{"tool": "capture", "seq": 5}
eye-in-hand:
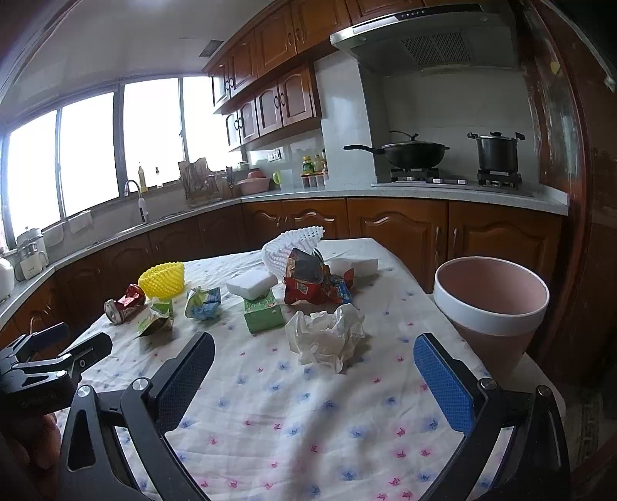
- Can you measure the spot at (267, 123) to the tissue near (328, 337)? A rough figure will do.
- 70 inches.
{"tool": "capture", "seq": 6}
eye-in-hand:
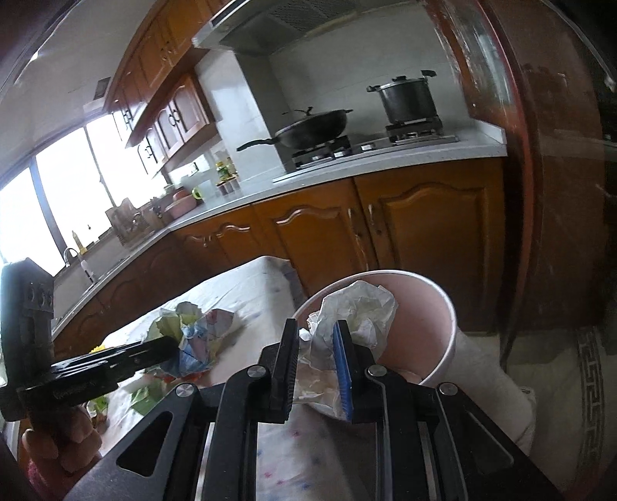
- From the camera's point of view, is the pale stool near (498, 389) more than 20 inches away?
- No.
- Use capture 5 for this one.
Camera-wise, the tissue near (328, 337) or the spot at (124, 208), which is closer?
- The tissue near (328, 337).
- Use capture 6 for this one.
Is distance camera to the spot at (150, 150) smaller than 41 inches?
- No.
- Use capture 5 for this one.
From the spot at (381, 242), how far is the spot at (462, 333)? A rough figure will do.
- 29 inches.
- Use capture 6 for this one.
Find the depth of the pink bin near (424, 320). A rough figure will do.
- 12 inches.
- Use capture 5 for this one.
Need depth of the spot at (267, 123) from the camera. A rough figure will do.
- 60 inches.
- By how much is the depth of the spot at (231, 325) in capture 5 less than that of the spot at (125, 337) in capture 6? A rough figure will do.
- 7 inches.
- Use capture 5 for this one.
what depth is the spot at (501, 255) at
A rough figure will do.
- 25 inches.
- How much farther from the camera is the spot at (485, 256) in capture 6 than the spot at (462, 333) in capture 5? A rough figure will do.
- 14 inches.
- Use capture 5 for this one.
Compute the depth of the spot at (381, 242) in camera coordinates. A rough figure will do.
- 38 inches.
